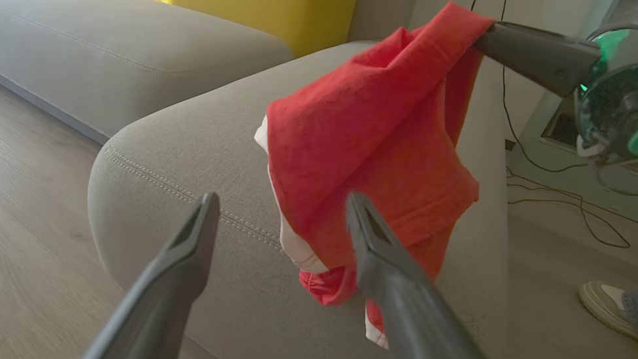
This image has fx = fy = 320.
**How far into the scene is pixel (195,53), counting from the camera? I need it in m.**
0.740

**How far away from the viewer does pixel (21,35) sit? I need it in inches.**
33.0

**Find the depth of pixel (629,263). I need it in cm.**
101.5

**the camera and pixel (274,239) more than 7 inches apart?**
yes

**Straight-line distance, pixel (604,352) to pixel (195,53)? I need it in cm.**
115.6

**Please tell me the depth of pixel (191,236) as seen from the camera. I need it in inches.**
3.4

